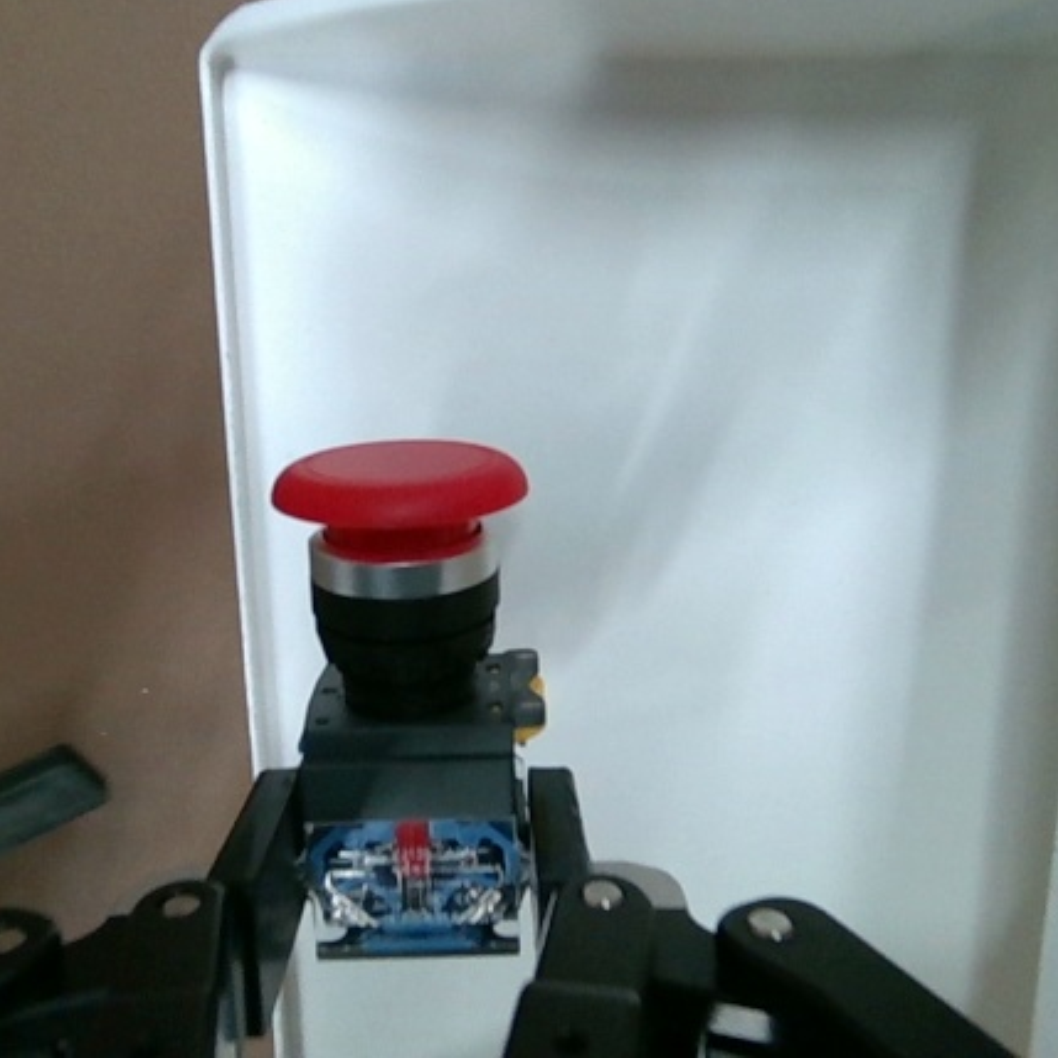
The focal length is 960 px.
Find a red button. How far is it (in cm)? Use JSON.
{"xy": [398, 484], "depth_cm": 14.4}
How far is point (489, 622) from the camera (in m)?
0.15
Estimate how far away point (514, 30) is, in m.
0.15
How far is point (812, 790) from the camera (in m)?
0.22
